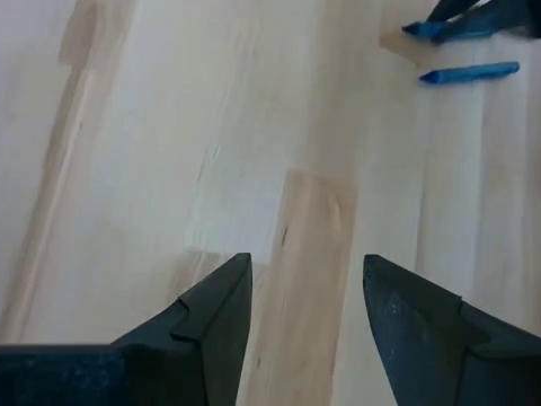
Depth comparison of point [142, 262] and point [207, 296]: the farther is point [142, 262].
From the lens, point [251, 182] is about 17.7cm away.
From the look of it, point [347, 374] is 18.1cm from the camera.
In camera coordinates, point [289, 100] has a depth of 19.1cm.
Measured from the camera, point [115, 131] is 15.7cm away.
Along the camera's viewing axis, point [43, 47] is 15.2cm out.
From point [142, 262] to point [347, 374] it is 11.4cm.
